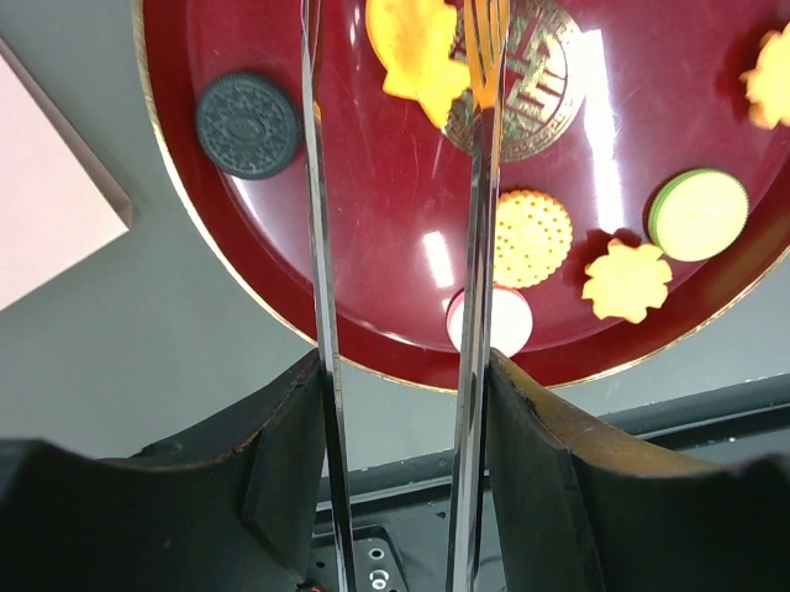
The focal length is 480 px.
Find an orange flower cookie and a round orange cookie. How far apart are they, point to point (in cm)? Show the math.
Orange flower cookie: at (630, 278), depth ≈ 23.6 cm
Round orange cookie: at (533, 239), depth ≈ 23.1 cm
Difference in the image plane ≈ 5.2 cm
Depth difference = 23.6 − 23.1 = 0.5 cm
Straight-line distance = √(difference in the image plane² + depth difference²) = √(5.2² + 0.5²) = 5.2 cm
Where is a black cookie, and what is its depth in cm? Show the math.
Location: (248, 122)
Opposite edges: (212, 160), (283, 90)
Span in the image = √((283 − 212)² + (160 − 90)²) = 100 px
Real span ≈ 4.5 cm
Depth = focal length × real span ÷ span in the image = 480 × 4.5 ÷ 100 = 21.6 cm
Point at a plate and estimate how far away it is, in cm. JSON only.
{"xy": [626, 99], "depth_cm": 21.6}
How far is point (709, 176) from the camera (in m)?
0.223
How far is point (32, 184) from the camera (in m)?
0.220
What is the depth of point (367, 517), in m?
0.324
